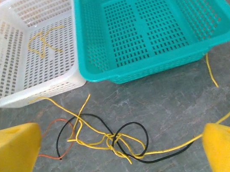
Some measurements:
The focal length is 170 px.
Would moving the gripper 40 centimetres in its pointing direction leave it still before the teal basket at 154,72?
No
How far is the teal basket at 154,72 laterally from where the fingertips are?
6.5 centimetres to the right
